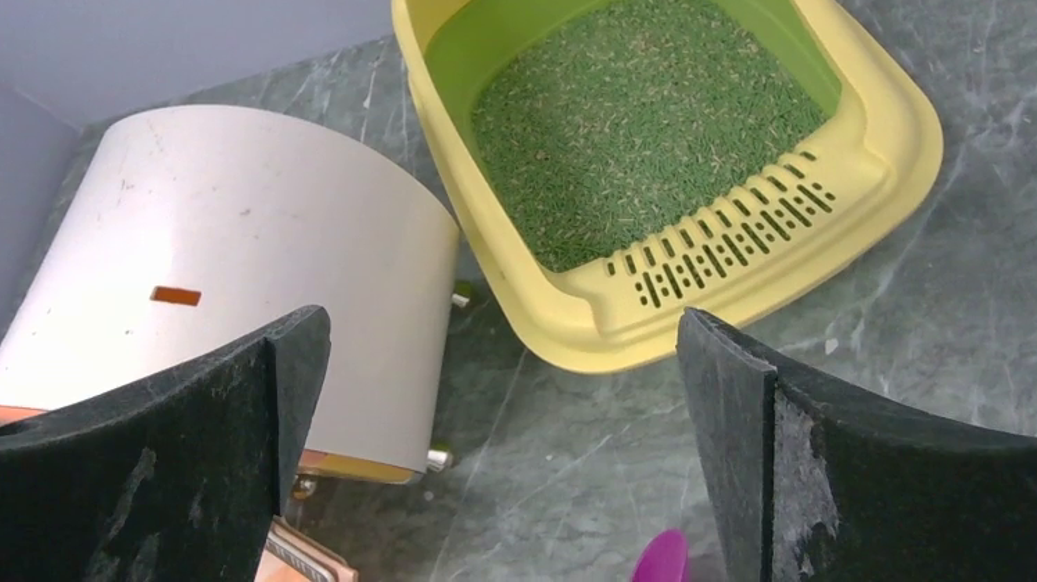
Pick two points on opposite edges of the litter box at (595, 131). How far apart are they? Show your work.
Physical size ≈ 26.2 cm
Edges: (452, 203), (841, 8)
Size in the image = sqrt((841 - 452)^2 + (203 - 8)^2) = 435 px
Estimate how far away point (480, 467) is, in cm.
43.9
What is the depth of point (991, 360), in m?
0.35
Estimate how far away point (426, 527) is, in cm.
43.6
